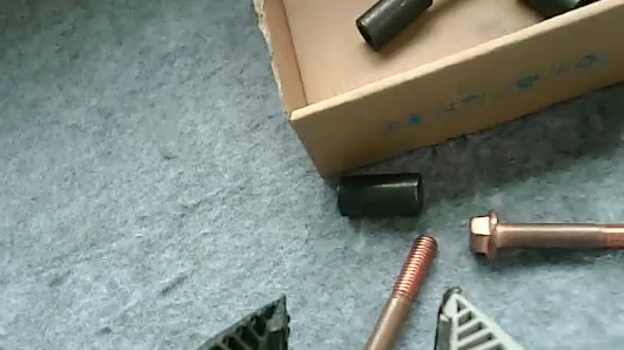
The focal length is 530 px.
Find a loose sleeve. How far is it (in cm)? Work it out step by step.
Location: (380, 195)
Edges: (338, 197), (423, 193)
Size in pixels = √((423 − 338)² + (197 − 193)²) = 85 px
True size ≈ 3.6 cm
Depth = focal length × true size / size in pixels = 530 × 3.6 / 85 = 22.4 cm
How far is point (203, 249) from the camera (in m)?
0.253
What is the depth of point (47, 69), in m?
0.334
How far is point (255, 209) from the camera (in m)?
0.253
